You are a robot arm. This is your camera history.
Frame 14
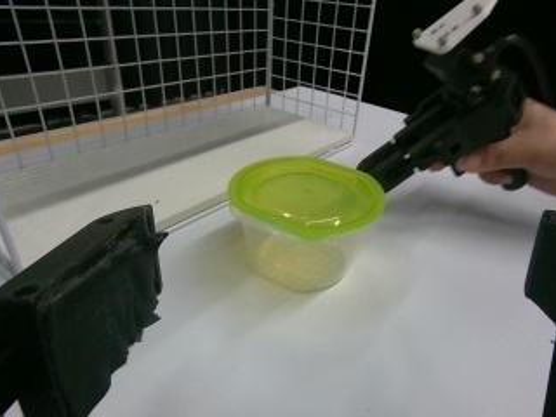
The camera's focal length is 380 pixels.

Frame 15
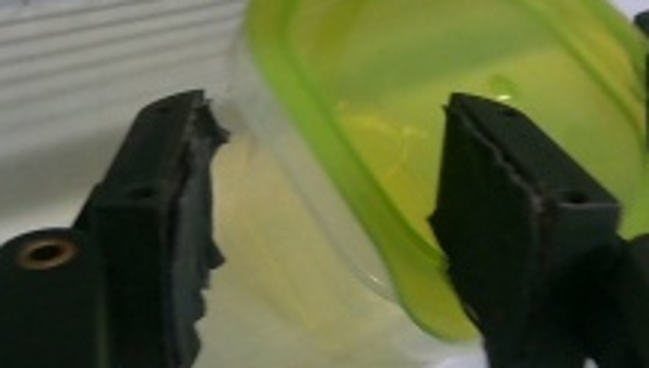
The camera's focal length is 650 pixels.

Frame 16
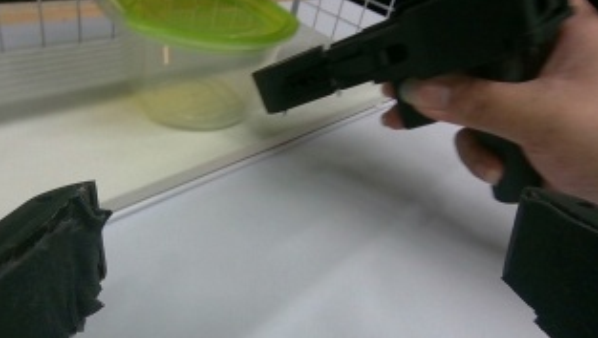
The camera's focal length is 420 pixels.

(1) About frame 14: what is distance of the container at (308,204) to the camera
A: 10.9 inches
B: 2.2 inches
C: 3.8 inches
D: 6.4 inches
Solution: A
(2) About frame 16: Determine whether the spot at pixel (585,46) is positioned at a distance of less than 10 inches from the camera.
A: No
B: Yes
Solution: B
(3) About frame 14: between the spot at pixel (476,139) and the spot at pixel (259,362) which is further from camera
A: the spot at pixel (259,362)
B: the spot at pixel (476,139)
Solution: B
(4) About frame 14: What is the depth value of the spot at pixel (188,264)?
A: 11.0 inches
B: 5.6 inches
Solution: A
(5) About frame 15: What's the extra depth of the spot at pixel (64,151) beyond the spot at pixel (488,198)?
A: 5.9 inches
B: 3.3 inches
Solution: B
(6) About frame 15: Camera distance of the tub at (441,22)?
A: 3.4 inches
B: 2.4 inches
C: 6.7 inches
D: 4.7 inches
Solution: C
